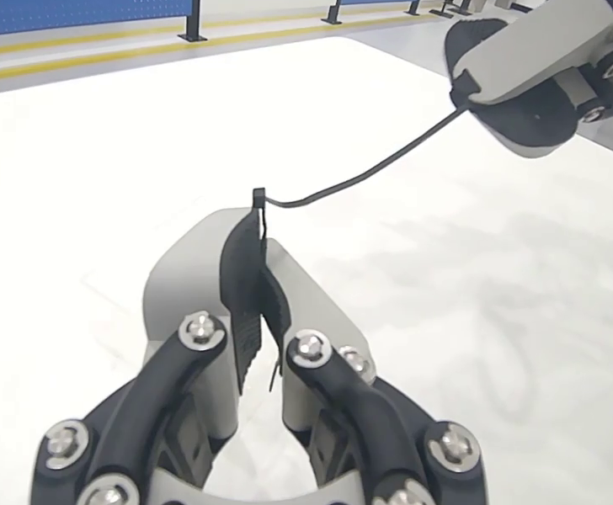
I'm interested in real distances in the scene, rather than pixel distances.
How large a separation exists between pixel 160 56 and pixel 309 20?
61.87 inches

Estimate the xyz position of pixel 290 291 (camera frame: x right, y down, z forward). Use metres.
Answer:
(-0.004, 0.010, 0.107)

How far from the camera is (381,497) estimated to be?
64mm

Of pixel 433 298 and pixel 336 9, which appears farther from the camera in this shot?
pixel 336 9

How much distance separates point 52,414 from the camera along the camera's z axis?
6.44 inches

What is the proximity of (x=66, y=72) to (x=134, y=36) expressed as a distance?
655mm

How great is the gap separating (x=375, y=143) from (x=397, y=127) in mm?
57

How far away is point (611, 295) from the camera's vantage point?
1.036ft

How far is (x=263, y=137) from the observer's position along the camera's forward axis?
1.284 feet

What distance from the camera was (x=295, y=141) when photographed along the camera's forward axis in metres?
0.40

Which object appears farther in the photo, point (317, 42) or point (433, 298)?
point (317, 42)

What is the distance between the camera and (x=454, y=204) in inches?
14.39

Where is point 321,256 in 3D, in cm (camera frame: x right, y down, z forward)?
(1.0, 0.3, 28.2)

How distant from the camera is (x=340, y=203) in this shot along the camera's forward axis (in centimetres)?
33.2

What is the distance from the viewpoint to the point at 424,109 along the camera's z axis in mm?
516

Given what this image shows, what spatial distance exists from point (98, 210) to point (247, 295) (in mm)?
205

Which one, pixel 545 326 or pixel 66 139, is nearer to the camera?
pixel 545 326
